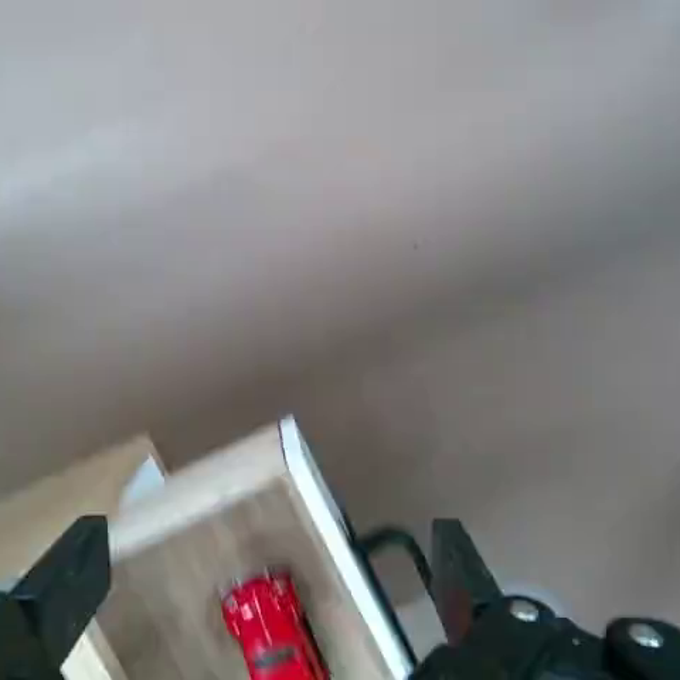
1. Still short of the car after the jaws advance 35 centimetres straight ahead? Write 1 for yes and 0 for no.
0
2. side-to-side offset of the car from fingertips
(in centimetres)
Just about 1.4 centimetres to the left.
